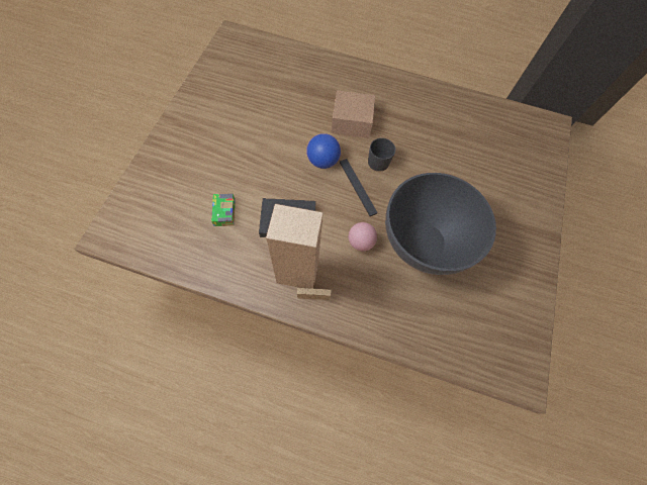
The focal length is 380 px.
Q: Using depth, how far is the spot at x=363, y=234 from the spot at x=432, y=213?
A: 7 inches.
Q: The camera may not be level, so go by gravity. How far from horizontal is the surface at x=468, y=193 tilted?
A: 82 deg.
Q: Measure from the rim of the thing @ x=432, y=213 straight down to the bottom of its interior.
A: 4 inches.
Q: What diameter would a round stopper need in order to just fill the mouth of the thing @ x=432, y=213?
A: 7 inches.
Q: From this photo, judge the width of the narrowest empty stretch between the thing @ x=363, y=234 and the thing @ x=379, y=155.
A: 6 inches.
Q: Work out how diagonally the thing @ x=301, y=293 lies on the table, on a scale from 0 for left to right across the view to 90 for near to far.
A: 2 deg.
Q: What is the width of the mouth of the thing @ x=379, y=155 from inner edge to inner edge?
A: 2 inches.
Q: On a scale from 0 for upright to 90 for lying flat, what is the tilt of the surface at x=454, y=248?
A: 47 deg.
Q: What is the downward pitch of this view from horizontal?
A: 67 deg.
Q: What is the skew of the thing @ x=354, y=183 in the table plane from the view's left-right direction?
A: 65 deg.
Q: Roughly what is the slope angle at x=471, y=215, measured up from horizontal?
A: 66 deg.
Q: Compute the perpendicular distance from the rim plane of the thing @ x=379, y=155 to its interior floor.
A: 2 inches.
